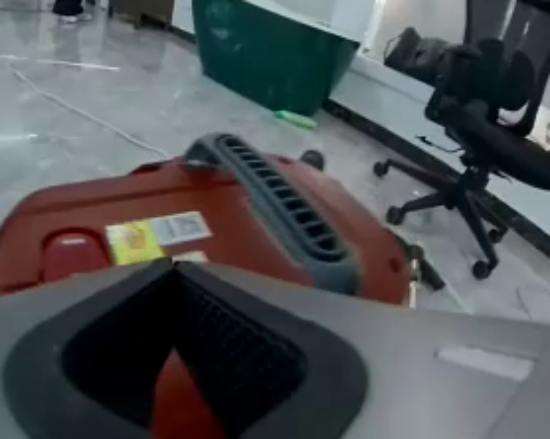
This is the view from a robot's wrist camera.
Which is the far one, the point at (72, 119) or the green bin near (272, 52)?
the green bin near (272, 52)
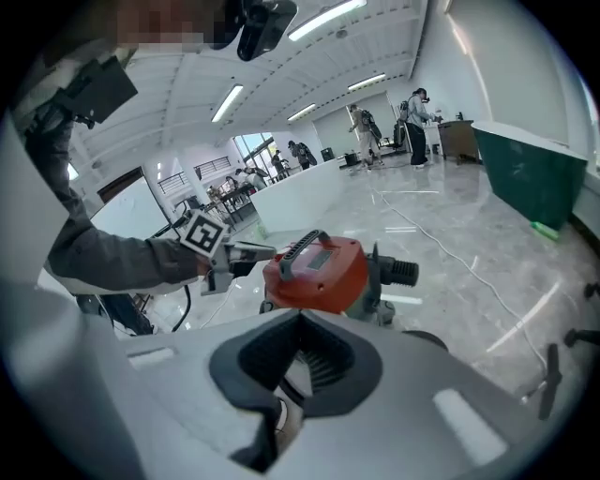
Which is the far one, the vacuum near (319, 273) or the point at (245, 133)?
the point at (245, 133)
